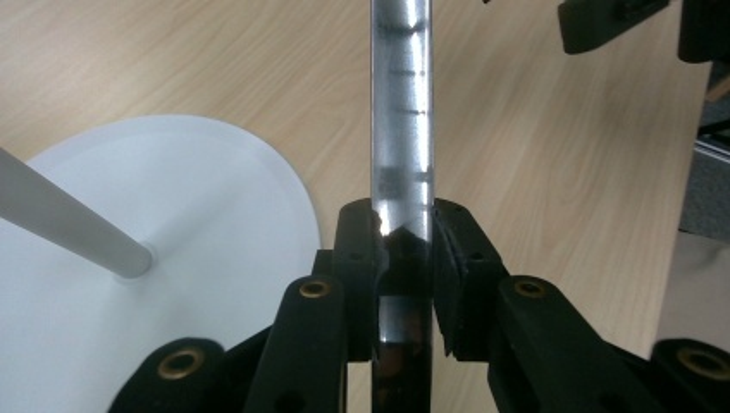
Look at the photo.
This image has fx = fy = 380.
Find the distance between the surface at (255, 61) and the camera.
Roughly 30.0 cm.
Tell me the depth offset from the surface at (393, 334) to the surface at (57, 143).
Roughly 17.1 cm.
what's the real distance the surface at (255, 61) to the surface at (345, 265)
Roughly 27.3 cm.
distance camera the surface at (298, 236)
Roughly 22.1 cm.
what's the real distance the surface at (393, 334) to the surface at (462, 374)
Roughly 13.7 cm.
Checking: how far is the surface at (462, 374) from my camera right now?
Roughly 20.1 cm.
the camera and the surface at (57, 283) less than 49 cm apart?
Yep.
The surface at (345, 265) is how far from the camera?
Roughly 7.4 cm.
